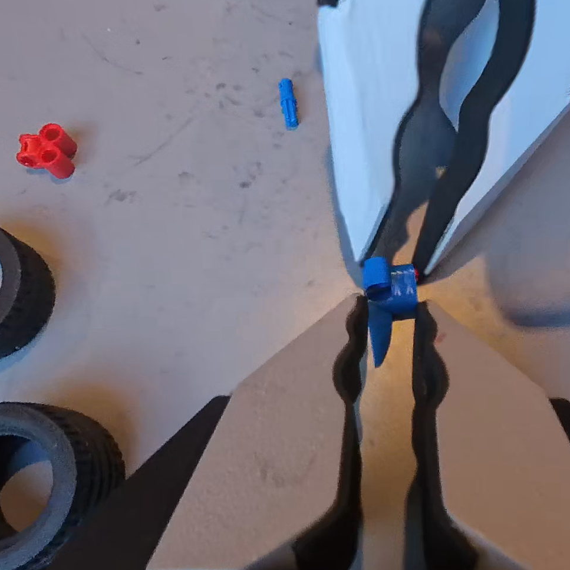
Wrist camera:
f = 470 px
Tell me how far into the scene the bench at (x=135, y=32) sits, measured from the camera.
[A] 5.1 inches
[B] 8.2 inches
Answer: B
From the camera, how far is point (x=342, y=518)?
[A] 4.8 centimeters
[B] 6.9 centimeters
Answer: B
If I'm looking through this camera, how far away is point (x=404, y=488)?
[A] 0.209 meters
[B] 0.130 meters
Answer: B
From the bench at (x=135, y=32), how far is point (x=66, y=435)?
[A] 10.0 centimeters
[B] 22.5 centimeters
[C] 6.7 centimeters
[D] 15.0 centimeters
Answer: D
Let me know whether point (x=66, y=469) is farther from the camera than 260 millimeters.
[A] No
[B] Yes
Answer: A
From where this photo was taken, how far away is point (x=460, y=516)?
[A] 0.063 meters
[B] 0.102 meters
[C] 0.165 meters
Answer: A
